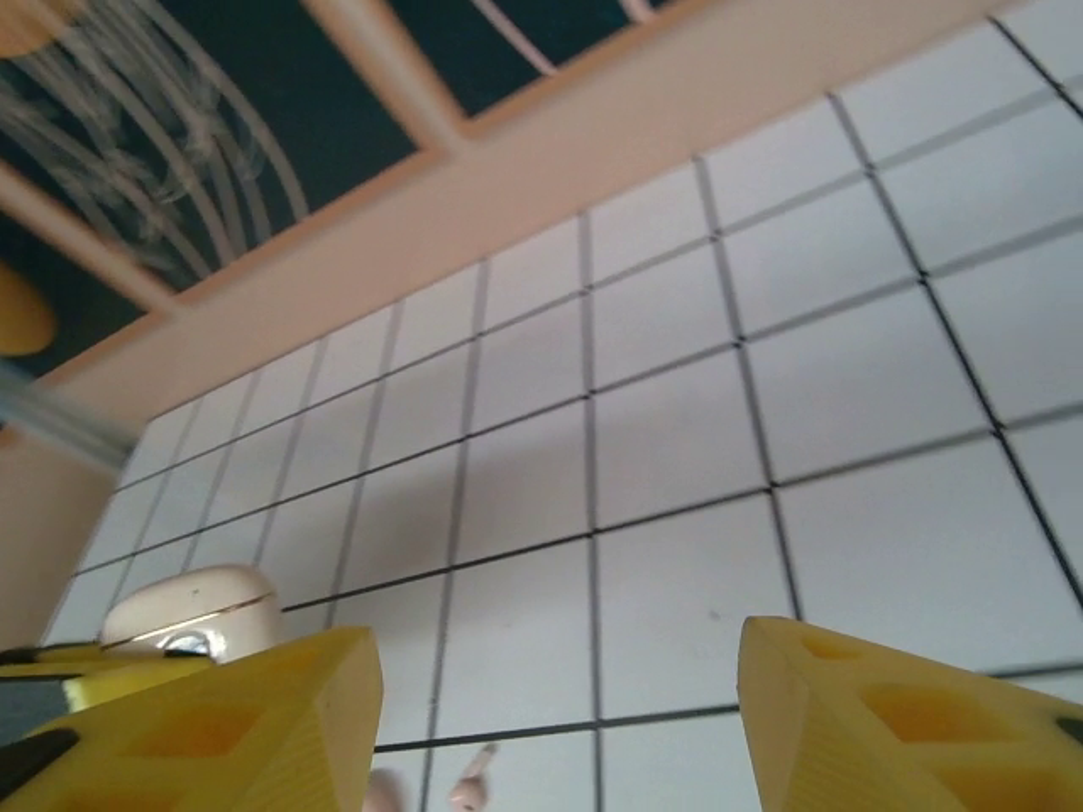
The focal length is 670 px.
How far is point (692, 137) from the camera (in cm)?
50.4
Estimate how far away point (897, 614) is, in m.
0.271
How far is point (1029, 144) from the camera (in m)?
0.362
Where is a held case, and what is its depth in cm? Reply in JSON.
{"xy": [186, 609], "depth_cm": 20.8}
